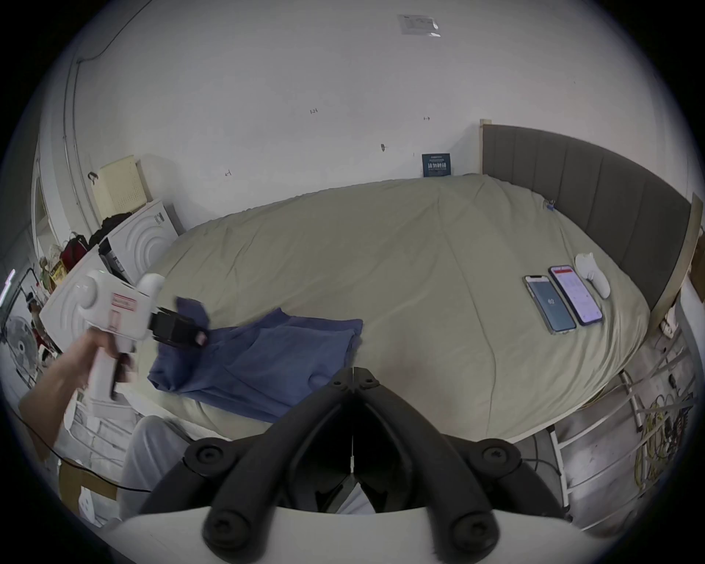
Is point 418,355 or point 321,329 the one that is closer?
point 418,355

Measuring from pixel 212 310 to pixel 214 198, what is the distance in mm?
1185

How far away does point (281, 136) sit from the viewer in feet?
3.15

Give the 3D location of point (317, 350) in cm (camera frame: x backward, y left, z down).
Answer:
(-28.9, 5.2, 10.0)

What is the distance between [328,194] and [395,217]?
0.50 m

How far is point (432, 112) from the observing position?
33.61 inches

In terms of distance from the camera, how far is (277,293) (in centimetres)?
43.3

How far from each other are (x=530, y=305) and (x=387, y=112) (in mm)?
1140

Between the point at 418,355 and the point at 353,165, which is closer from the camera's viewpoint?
the point at 418,355

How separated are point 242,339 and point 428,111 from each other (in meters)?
1.33

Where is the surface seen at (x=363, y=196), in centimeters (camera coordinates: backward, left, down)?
(-84.2, -4.5, -36.8)

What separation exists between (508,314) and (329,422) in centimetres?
35.2

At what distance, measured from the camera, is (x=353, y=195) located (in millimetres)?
876

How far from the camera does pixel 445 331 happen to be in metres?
0.30

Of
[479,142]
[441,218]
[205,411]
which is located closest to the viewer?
[205,411]

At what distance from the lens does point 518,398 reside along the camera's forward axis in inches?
7.44

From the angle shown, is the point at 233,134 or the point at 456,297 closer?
the point at 456,297

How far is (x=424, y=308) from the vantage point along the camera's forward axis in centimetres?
33.7

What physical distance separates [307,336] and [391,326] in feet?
0.44

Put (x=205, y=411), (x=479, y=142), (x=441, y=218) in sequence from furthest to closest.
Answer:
(x=479, y=142), (x=441, y=218), (x=205, y=411)

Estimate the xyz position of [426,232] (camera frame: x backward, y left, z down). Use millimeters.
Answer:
(-517, -193, -130)

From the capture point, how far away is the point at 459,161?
1016 millimetres

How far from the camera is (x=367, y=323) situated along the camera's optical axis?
1.102 feet
